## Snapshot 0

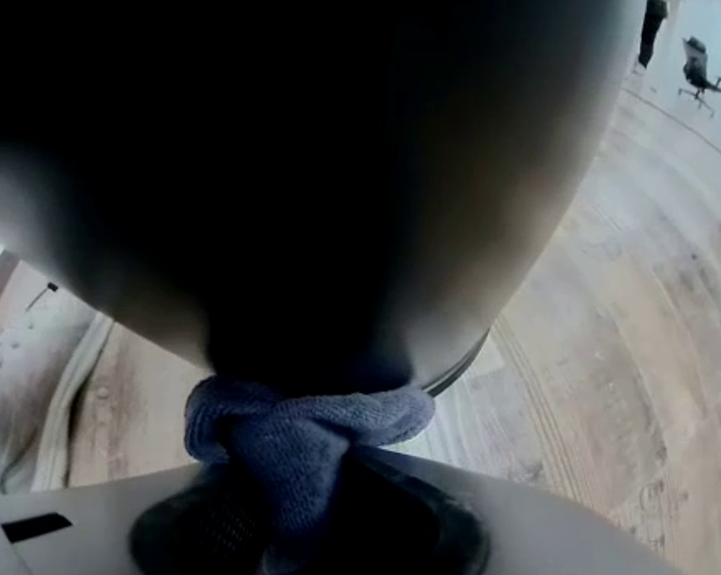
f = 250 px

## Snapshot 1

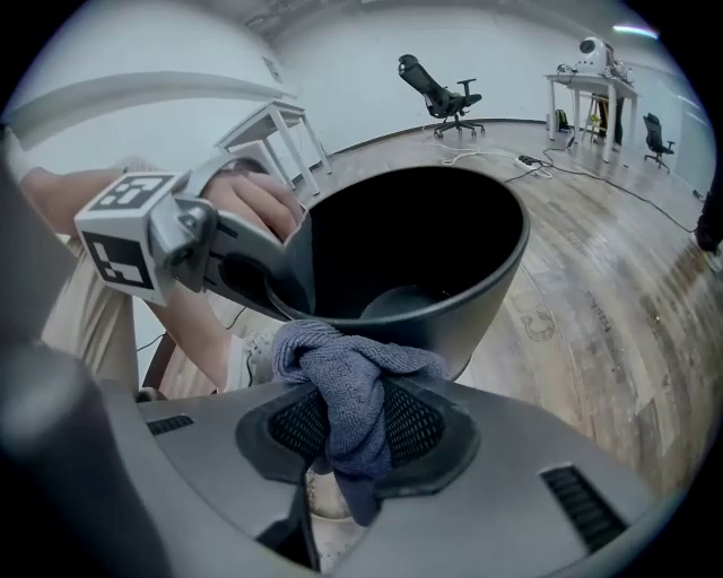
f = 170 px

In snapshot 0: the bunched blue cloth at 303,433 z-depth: 54 mm
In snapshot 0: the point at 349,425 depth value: 62 mm
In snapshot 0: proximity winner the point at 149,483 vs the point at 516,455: the point at 149,483
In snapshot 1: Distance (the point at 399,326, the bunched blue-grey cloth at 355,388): 31 mm
